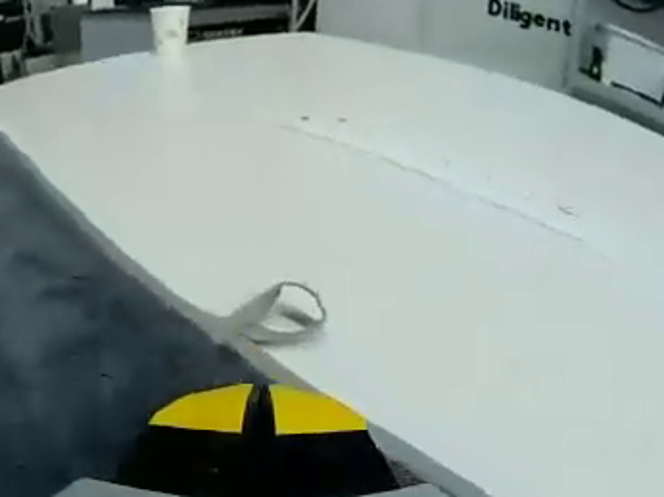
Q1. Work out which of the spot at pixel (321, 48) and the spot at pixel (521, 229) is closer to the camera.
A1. The spot at pixel (521, 229)

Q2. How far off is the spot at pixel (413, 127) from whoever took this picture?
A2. 14.5 in

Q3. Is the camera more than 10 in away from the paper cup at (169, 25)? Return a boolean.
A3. True

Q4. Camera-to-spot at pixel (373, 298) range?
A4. 6.8 in

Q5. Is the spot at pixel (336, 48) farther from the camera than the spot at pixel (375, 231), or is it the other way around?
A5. The spot at pixel (336, 48)

